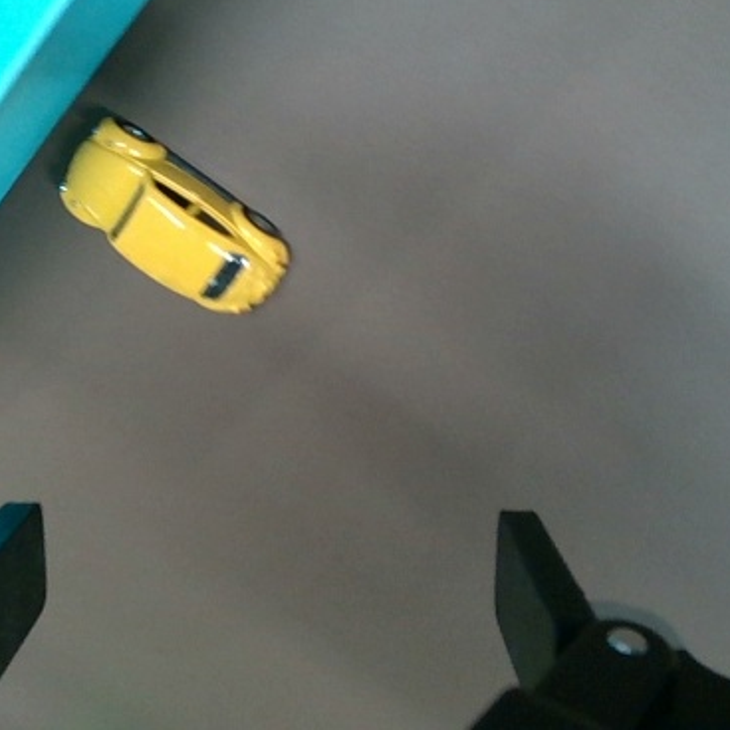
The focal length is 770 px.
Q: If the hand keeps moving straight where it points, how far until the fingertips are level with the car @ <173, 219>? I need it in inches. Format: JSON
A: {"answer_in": 6.7}
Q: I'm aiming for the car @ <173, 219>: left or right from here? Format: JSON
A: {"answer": "left"}
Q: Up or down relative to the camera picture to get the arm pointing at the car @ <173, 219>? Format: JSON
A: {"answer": "up"}
